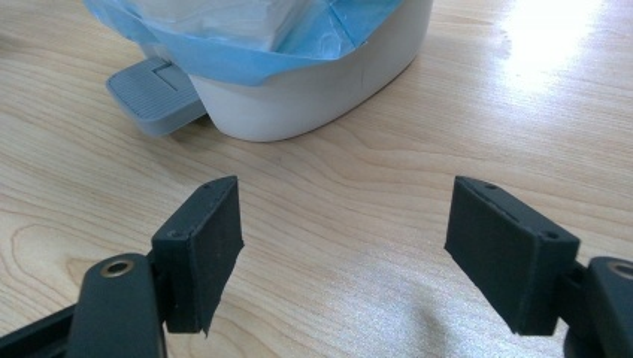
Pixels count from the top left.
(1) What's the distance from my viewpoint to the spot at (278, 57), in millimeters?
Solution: Around 122 millimeters.
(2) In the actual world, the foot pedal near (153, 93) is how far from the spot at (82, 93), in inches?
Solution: Around 4.2 inches.
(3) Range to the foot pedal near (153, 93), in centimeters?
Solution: Around 18.0 centimeters.
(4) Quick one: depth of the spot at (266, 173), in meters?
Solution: Around 0.174 meters.
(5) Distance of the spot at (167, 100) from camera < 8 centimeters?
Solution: Nope.
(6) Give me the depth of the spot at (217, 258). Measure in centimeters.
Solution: Around 8.0 centimeters.
